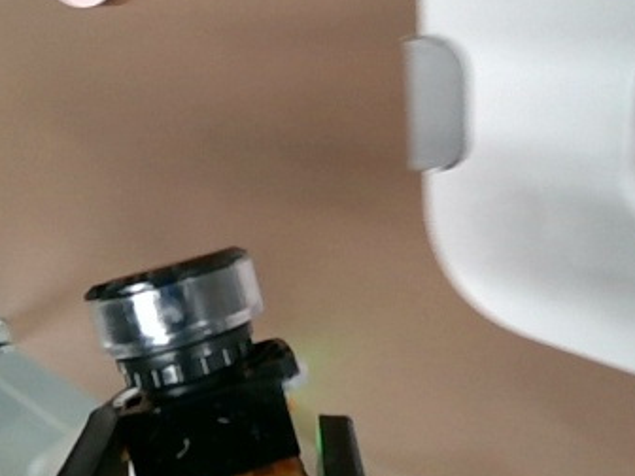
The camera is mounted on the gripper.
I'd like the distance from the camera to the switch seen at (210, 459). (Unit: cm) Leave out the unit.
14.5
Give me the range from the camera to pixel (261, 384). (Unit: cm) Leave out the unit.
15.0
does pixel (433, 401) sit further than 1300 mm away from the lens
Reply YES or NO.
NO
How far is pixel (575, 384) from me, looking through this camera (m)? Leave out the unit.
0.569
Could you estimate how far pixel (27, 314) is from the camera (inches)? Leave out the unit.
49.4
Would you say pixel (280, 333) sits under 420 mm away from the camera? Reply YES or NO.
NO
